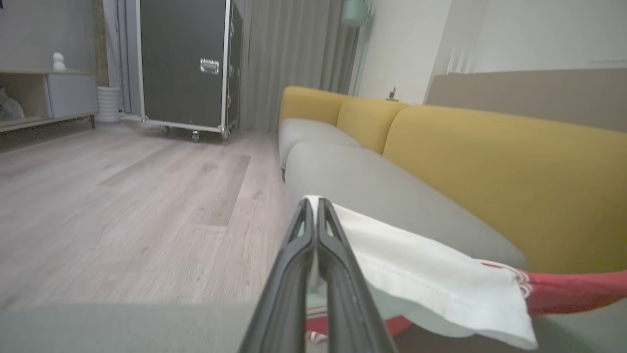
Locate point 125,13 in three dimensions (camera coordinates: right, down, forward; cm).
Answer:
(-215.3, -199.1, 259.8)

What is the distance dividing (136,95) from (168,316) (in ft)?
11.63

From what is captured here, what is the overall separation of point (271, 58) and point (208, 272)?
3024 millimetres

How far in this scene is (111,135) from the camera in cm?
206.0

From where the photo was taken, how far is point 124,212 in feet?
3.44

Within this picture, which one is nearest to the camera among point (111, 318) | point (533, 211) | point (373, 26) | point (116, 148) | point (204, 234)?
point (111, 318)

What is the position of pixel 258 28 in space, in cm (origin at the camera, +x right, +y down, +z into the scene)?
(-69.0, -199.8, 295.8)

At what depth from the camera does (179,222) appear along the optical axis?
105.2 centimetres

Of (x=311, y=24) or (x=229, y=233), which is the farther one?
(x=311, y=24)

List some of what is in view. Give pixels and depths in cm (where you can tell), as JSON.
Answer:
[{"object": "white sleeve", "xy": [431, 279]}, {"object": "black wheeled flight case", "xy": [183, 64], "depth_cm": 200.9}]

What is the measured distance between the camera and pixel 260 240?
103.4 cm

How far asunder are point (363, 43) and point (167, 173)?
274.6 cm

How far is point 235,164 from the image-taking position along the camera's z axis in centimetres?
187.6

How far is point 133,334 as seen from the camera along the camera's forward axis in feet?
0.78

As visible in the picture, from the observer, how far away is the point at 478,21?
1540 mm

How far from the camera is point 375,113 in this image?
1702 mm

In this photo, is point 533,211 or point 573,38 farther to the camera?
point 573,38

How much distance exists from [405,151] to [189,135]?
86.29 inches
